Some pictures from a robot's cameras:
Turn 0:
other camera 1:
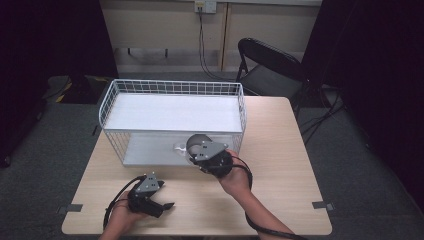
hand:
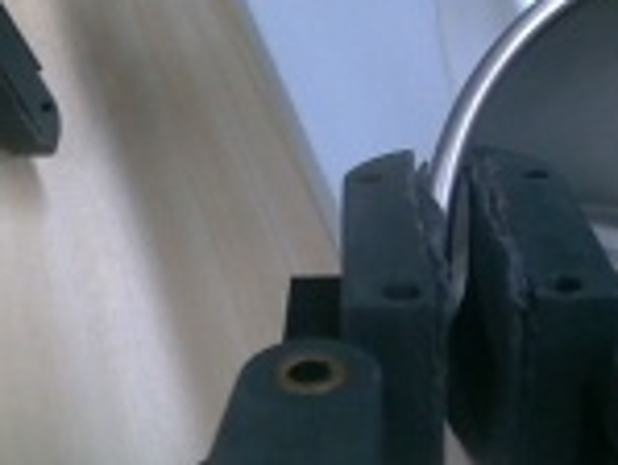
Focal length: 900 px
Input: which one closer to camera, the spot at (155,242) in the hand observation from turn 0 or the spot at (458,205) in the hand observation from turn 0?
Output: The spot at (458,205) in the hand observation from turn 0 sits closer.
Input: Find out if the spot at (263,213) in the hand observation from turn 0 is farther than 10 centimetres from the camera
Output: yes
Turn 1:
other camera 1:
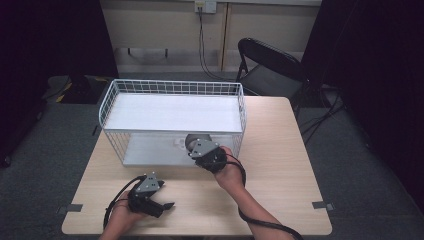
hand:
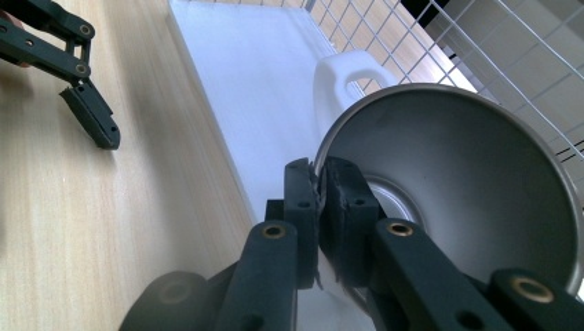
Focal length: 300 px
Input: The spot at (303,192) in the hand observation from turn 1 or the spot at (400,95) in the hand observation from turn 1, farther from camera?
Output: Farther: the spot at (400,95) in the hand observation from turn 1
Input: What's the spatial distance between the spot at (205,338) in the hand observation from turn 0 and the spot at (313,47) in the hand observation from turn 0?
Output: They're about 10.1 centimetres apart.
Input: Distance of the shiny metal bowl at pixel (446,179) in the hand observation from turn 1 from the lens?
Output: I'd estimate 15.3 centimetres.
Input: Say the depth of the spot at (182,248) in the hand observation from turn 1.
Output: Roughly 17.9 centimetres from the viewpoint.
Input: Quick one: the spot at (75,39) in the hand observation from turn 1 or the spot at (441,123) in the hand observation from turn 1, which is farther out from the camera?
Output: The spot at (75,39) in the hand observation from turn 1 is farther.
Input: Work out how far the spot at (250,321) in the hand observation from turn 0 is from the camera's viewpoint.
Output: 23.7 centimetres or so.
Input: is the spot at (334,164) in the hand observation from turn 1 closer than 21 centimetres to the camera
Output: yes
